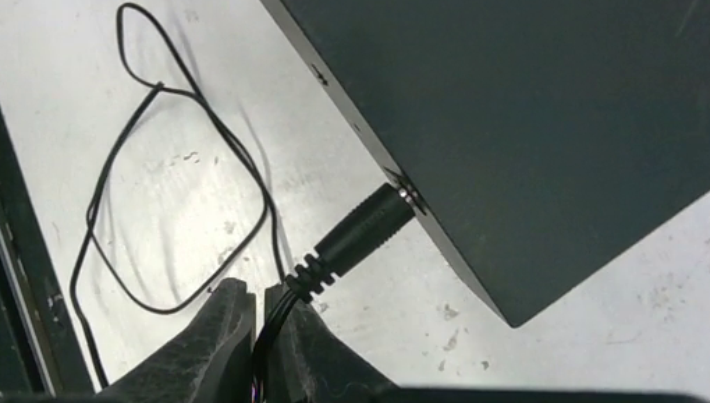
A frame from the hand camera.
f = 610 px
Work out whether the plug at <362, 230> or the point at <73, 154> is the more distant one.
A) the plug at <362, 230> B) the point at <73, 154>

B

Estimate the distance between the camera and the point at <41, 207>.
A) 73cm B) 17cm C) 149cm D) 35cm

D

Verify: the point at <60, 38> has smaller depth from the camera than the point at <184, 338>.
A) No B) Yes

A

Let me know whether the point at <53, 53> is farther from the camera than 20cm.
A) Yes B) No

A

The point at <471, 32> is how far from the camera?
A) 5cm B) 10cm C) 3cm

B

Looking at this photo, what's the depth of the point at <34, 366>?
A) 35cm B) 18cm

A

